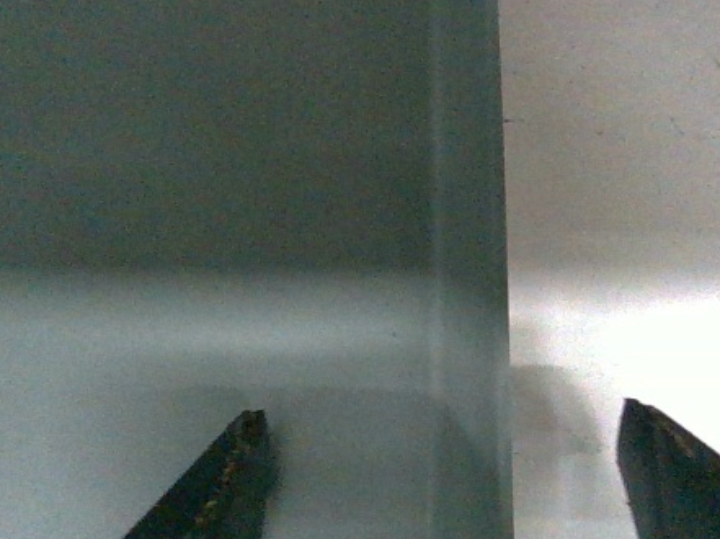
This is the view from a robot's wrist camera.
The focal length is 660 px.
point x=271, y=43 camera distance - 5.1 inches
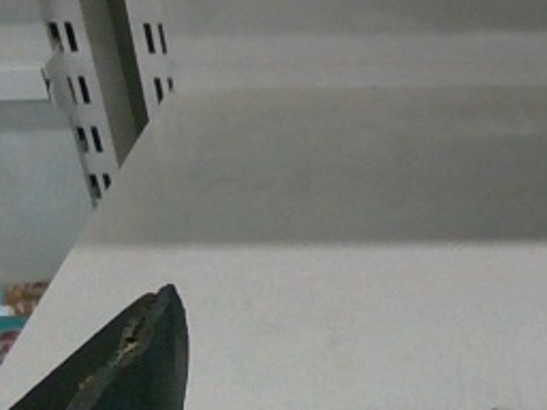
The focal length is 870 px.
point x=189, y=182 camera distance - 23.9 inches
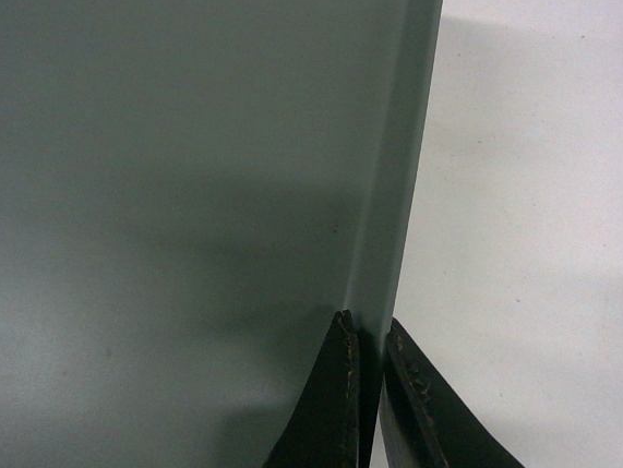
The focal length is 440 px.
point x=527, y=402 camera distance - 6.4 inches
